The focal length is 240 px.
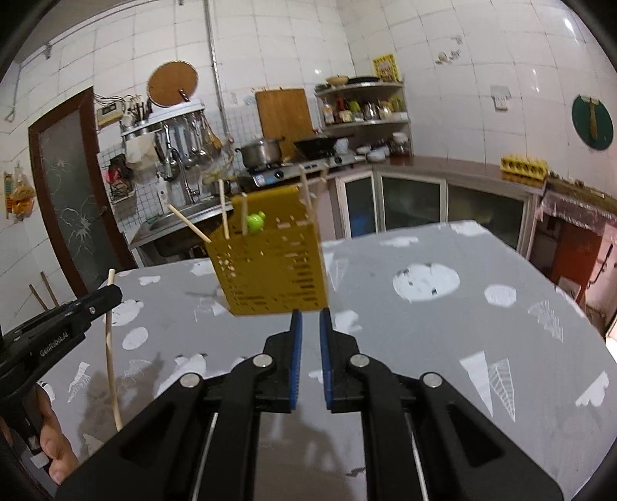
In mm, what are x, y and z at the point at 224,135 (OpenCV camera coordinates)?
(-595, -820, 1440)

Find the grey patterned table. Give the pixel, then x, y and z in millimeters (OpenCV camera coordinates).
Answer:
(463,328), at (192, 94, 241)

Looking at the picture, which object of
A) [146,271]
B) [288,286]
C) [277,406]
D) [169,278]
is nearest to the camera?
[277,406]

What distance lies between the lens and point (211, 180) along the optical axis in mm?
1450

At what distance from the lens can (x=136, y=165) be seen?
1.09 metres

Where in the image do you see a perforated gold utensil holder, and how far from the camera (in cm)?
(270, 274), 31.3 cm

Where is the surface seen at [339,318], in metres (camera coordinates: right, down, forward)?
(0.041, 0.088, 0.310)

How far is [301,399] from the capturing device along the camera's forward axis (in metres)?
0.21

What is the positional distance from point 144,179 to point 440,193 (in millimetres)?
1836

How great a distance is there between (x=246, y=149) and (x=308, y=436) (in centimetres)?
140.1

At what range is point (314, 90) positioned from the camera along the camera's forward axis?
1671 mm

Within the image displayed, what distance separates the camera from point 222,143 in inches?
55.98

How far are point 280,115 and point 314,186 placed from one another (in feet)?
2.44

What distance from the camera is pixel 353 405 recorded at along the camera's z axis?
0.215 ft

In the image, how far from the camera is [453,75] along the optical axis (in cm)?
108.9

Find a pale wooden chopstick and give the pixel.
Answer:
[109,347]

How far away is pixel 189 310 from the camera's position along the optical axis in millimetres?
375

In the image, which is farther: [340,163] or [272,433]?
[340,163]

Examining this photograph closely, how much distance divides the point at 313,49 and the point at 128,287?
2.21m

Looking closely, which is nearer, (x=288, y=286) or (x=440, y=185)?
(x=288, y=286)
